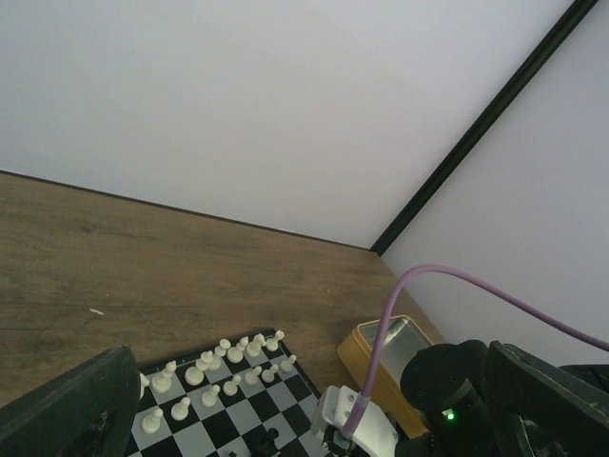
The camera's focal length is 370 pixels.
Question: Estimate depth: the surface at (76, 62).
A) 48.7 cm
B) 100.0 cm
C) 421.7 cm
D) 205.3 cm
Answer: A

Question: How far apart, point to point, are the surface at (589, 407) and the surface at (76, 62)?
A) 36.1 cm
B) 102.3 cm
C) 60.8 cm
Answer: C

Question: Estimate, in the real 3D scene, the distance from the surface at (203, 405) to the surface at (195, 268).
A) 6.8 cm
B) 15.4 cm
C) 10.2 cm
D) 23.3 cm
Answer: D

